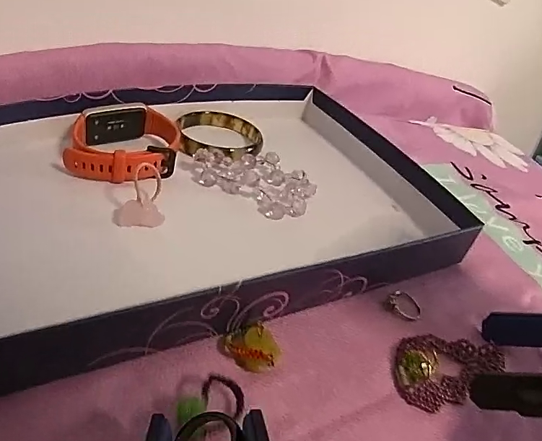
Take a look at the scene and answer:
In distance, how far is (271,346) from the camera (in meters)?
0.169

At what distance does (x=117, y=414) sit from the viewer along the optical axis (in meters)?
0.134

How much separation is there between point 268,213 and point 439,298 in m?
0.107

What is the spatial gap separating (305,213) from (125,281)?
0.382ft

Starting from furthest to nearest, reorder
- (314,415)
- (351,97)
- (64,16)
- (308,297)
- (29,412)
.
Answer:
(351,97) → (64,16) → (308,297) → (314,415) → (29,412)

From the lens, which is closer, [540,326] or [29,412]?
[29,412]

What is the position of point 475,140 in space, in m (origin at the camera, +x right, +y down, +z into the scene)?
(0.250, -0.107, 0.500)

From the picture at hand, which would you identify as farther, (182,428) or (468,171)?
(468,171)

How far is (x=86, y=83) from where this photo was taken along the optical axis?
0.319m

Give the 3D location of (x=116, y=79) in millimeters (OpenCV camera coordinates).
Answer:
(-118, -118, 332)

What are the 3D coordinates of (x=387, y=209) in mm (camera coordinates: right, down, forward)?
(78, -9, 292)

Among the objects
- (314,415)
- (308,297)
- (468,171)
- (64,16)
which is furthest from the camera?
(468,171)

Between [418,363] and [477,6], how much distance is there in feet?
1.806

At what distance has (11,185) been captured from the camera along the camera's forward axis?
215 millimetres

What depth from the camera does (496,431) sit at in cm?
16.8

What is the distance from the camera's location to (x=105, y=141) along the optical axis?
0.269 meters

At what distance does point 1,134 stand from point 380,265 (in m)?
0.233

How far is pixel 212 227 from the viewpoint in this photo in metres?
0.226

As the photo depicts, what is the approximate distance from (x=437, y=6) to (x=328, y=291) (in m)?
0.470

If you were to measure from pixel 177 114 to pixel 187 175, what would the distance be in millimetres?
71

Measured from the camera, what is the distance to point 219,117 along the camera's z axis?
1.050ft

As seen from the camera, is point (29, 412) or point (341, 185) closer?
point (29, 412)

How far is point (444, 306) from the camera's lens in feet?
0.750
